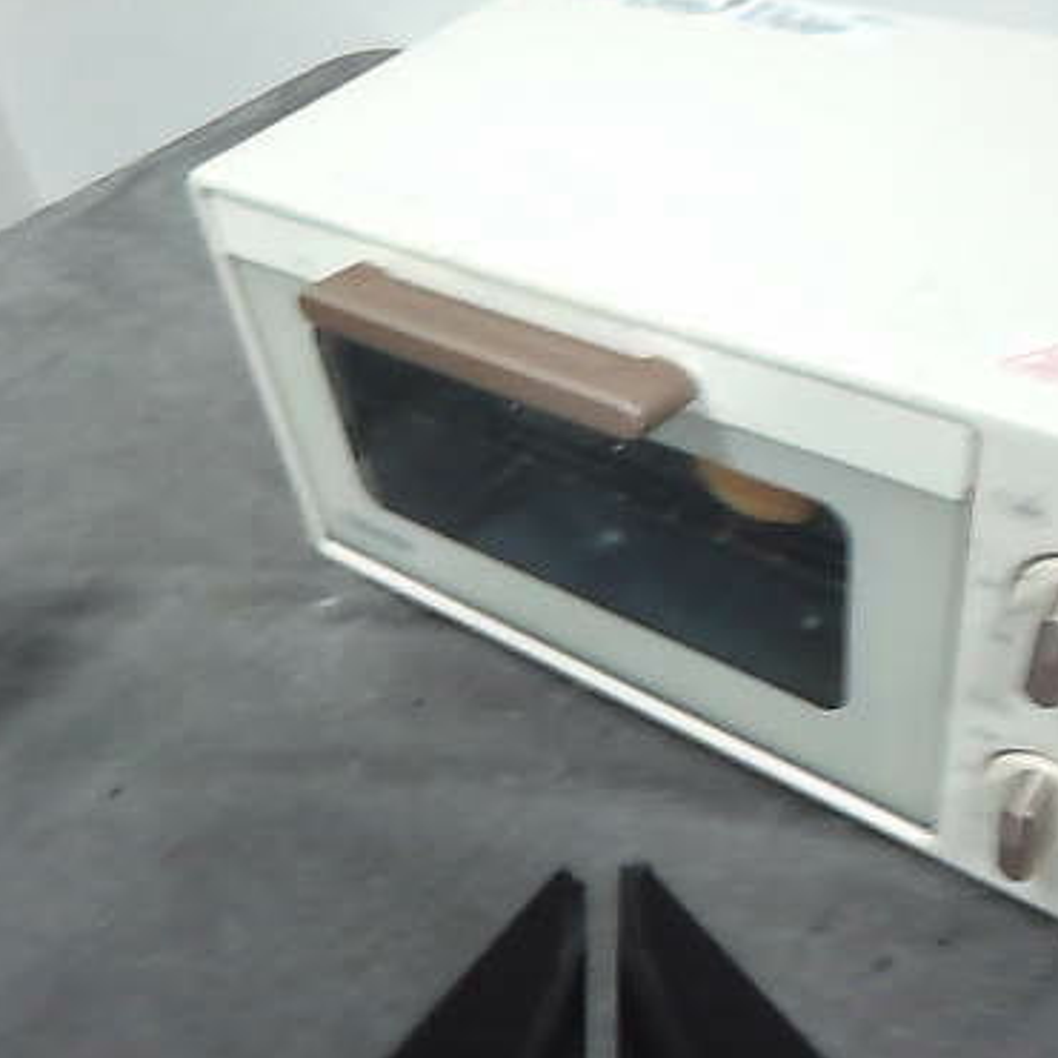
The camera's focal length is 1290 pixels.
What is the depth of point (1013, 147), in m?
0.388
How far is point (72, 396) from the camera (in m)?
0.735
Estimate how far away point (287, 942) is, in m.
0.457
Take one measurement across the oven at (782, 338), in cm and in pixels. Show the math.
Physical span ≈ 26.6 cm
Edges: (607, 692), (938, 24)
Span in the image = sqrt((938 - 607)^2 + (692 - 24)^2) = 746 px
